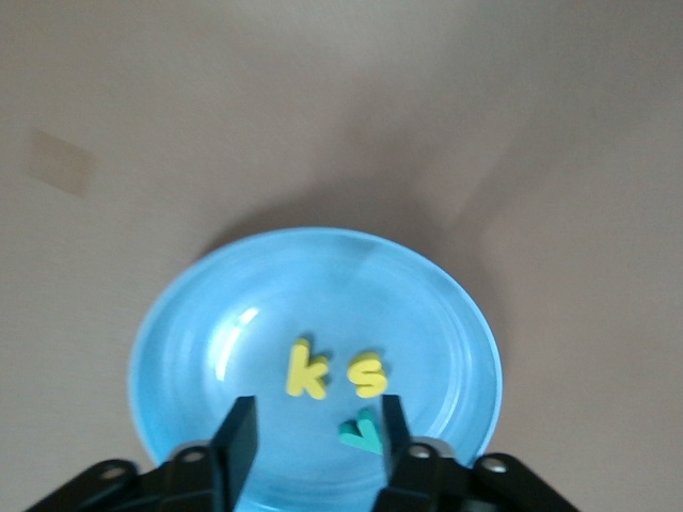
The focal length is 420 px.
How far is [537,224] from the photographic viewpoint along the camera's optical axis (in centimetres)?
21.9

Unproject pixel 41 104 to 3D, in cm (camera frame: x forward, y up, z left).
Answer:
(19.2, 7.4, 14.3)

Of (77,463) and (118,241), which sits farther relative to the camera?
(77,463)

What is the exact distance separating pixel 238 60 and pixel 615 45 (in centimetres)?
17.6

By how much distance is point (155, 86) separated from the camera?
19.2 centimetres

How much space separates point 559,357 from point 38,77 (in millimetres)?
310

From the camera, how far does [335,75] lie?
0.193 meters

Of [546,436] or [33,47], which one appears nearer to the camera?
[33,47]

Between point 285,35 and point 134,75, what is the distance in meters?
0.072

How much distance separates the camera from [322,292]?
0.725 ft

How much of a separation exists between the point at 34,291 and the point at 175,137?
11.7cm

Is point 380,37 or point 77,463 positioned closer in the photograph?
point 380,37

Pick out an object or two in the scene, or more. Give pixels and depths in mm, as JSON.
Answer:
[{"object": "round bright blue shallow plate", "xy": [320, 352], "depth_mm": 234}]

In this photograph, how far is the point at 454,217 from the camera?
0.709 ft

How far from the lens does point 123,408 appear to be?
0.811ft

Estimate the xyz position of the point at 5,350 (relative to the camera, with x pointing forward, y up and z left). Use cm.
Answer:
(23.3, -5.1, 19.2)

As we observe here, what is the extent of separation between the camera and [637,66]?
0.196 meters

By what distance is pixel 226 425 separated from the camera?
13.6 cm
